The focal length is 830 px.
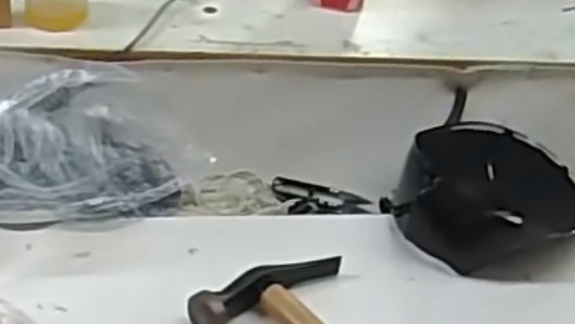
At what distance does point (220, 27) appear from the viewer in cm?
86.4

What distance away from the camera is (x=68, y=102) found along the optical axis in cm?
75.6

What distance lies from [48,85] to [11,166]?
3.03 inches

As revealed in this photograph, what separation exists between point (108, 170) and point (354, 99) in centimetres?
26.8

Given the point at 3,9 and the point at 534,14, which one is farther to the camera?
the point at 534,14

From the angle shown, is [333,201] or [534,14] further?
[534,14]

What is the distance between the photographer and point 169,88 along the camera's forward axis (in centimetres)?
81.2

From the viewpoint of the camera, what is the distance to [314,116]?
860mm

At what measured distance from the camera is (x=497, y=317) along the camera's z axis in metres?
0.728

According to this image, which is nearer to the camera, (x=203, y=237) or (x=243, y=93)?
(x=203, y=237)

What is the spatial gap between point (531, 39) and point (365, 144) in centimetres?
22.3

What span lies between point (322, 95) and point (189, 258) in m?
0.233

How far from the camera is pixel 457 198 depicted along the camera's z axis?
755mm

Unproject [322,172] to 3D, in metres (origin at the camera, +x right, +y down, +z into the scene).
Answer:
(0.036, 0.010, 0.863)

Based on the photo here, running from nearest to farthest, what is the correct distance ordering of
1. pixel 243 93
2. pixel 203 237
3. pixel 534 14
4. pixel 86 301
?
pixel 86 301 < pixel 203 237 < pixel 243 93 < pixel 534 14

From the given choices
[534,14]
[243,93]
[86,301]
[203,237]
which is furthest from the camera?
[534,14]

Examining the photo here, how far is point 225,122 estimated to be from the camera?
2.765ft

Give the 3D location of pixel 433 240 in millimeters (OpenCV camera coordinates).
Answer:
(129, 69, 754)

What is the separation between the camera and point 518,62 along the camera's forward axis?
2.887 feet

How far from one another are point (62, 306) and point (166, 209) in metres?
0.166

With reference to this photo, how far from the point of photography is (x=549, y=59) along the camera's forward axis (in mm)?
896

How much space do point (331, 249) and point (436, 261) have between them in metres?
0.094

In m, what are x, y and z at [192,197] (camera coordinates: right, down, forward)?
(-0.095, 0.035, 0.829)
